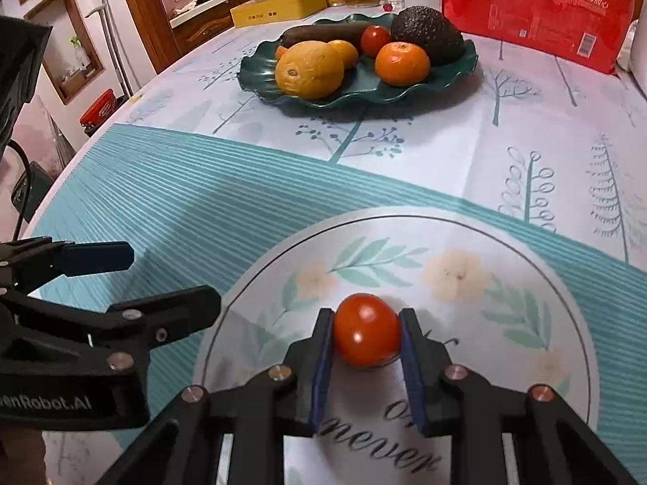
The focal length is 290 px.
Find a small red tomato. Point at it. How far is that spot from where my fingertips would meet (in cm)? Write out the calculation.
Where the fingertips would meet: at (368, 320), depth ≈ 12.9 cm
Small red tomato: at (366, 329), depth ≈ 10.6 cm
Forward = object depth − fingertip depth = 10.6 − 12.9 = -2.3 cm
Right of the fingertips ≈ -0.1 cm
Down from the fingertips ≈ -0.3 cm
Distance = √(forward² + right² + down²) = √((-2.3)² + (-0.1)² + (-0.3)²) = 2.3 cm
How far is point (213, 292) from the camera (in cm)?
11.2
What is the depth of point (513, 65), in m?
0.27
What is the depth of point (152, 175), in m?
0.21
